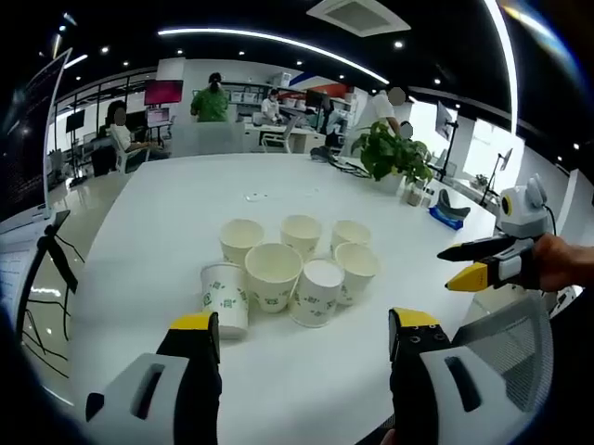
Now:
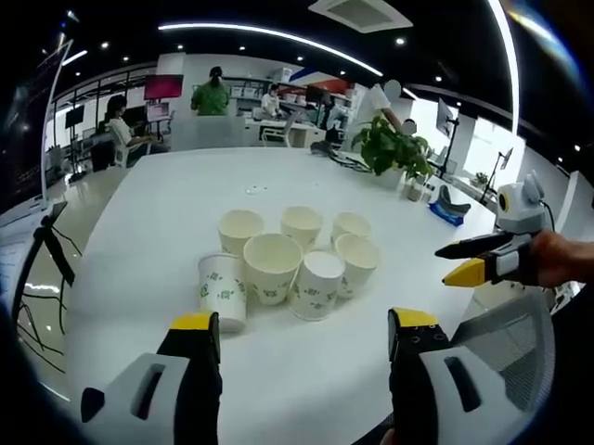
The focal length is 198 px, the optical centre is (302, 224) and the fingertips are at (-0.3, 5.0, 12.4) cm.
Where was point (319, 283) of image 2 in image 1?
[319, 292]
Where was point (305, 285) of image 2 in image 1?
[305, 293]
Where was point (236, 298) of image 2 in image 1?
[238, 307]
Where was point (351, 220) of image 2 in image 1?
[350, 228]
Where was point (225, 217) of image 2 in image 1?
[227, 226]
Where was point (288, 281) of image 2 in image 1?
[288, 289]
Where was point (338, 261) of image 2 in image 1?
[337, 270]
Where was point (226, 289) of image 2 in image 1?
[229, 298]
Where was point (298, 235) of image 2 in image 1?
[298, 244]
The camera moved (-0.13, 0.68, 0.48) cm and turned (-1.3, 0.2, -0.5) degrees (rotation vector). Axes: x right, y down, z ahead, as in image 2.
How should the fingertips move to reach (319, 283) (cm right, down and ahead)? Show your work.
Match in image 1: (319, 292)
Lens distortion: small
Without the rotation = (319, 292) rotated by (1.3, -0.2, 0.5) degrees = (318, 287)
Shift in y = 287 - 283 = 4 px, too small to triangulate
Depth ≈ 22.3 cm
Right of the camera ≈ 2.0 cm
Down from the camera ≈ 6.9 cm
Offset = (right, down, depth) - fingertips = (2.0, 6.9, 22.3) - (-0.3, 5.0, 12.4) = (2.3, 1.9, 9.9) cm
Would the fingertips close on that exact spot? no
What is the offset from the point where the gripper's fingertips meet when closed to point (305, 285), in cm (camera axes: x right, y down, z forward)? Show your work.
Match in image 1: (305, 293)
Lens distortion: small
Without the rotation = (305, 293) rotated by (1.3, -0.2, 0.5) degrees = (304, 288)
Shift in y = 288 - 285 = 3 px, too small to triangulate
Depth ≈ 23.2 cm
Right of the camera ≈ 0.4 cm
Down from the camera ≈ 7.3 cm
Offset = (right, down, depth) - fingertips = (0.4, 7.3, 23.2) - (-0.3, 5.0, 12.4) = (0.7, 2.3, 10.8) cm
Would the fingertips close on that exact spot? no
